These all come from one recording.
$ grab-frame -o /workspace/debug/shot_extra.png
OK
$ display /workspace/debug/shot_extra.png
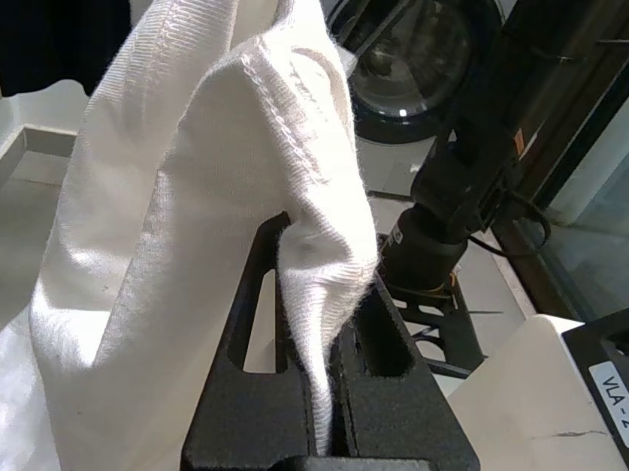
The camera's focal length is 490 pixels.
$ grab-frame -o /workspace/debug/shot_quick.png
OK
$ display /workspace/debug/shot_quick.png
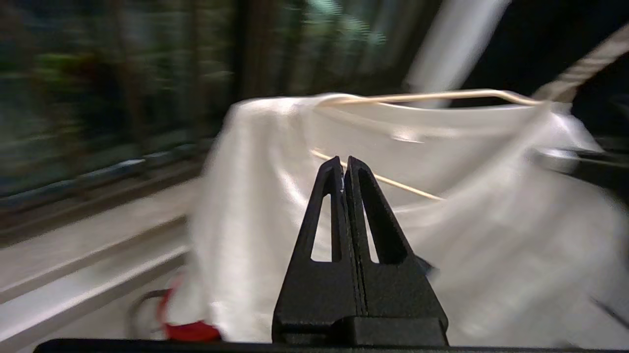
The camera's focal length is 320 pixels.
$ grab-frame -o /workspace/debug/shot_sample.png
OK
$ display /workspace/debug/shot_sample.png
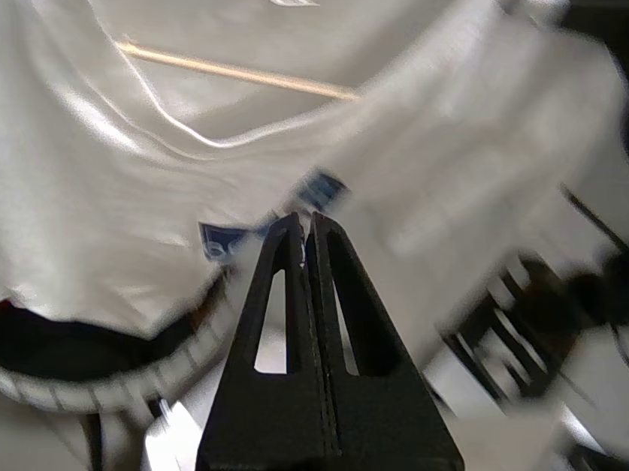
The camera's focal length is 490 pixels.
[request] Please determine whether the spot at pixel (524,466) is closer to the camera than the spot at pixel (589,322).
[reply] Yes.
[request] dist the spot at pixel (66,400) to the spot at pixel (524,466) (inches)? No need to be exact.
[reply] 20 inches.
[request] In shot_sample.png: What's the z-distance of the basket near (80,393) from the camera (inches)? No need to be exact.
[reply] 23 inches.
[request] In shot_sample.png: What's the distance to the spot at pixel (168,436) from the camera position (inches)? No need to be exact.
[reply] 26 inches.
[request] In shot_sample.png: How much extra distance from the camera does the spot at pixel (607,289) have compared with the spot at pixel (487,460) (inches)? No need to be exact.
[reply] 9 inches.
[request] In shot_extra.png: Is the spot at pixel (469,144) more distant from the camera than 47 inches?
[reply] No.
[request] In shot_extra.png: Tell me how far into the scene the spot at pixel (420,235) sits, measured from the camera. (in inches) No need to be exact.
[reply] 22 inches.
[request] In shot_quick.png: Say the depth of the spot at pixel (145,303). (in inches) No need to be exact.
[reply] 31 inches.
